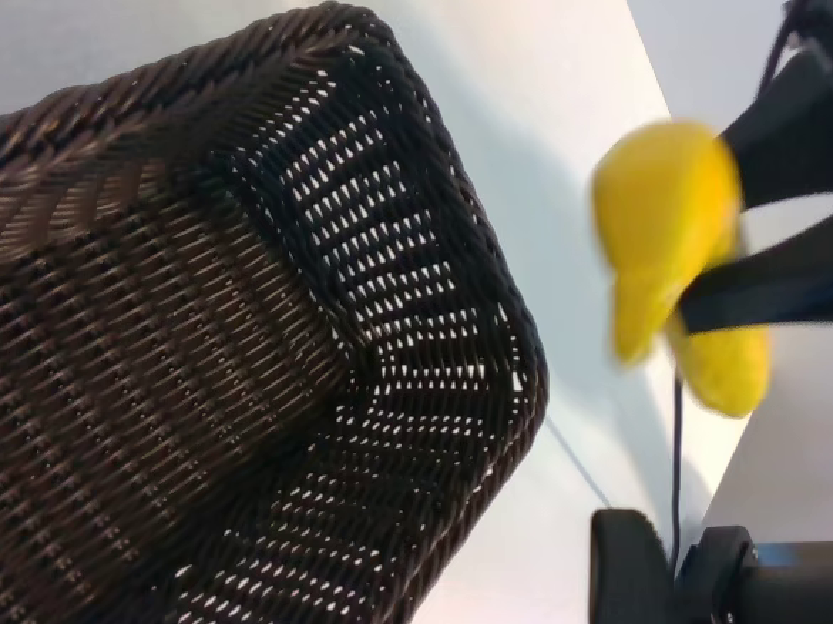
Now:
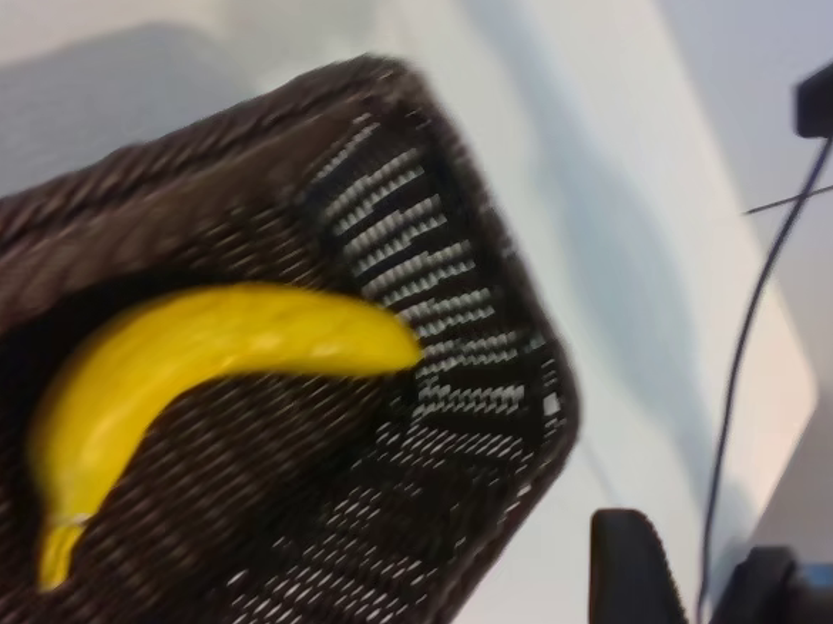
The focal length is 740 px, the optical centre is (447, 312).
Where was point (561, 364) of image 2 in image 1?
[525, 340]
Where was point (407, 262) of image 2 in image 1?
[363, 235]
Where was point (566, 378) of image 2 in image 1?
[529, 355]
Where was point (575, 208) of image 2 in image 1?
[536, 188]
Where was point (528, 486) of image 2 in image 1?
[492, 468]
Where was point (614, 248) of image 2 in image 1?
[574, 230]
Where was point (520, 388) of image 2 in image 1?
[484, 367]
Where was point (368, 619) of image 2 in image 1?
[323, 613]
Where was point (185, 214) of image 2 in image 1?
[124, 176]
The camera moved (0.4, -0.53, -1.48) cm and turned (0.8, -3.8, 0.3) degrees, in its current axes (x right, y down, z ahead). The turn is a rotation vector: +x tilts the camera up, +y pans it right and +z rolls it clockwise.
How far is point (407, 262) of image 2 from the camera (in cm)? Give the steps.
In image 1: (363, 235)
Lens distortion: small
Without the rotation = (363, 235) rotated by (-0.8, 3.8, -0.3) degrees = (412, 246)
Disparity in y = 246 - 262 = -16 px
Pixels from centre = 246 - 312 = -66 px
Depth = (focal length × move down - pixels from centre × move ahead) / disparity = (740 × (-0.53) - (-66) × (-1.48)) / (-16) = (-392.2 - 97.68) / (-16) = -489.88 / (-16) = 30.6 cm
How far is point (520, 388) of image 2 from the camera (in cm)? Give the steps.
In image 1: (484, 367)
Lens distortion: small
Without the rotation = (484, 367) rotated by (-0.8, 3.8, -0.3) degrees = (534, 377)
Disparity in x = 534 - 520 = 14 px
Pixels from centre = 534 - 447 = 87 px
Depth = (focal length × move right - pixels from centre × move ahead) / disparity = (740 × 0.4 - 87 × (-1.48)) / 14 = (296 - (-128.76)) / 14 = 424.76 / 14 = 30.3 cm
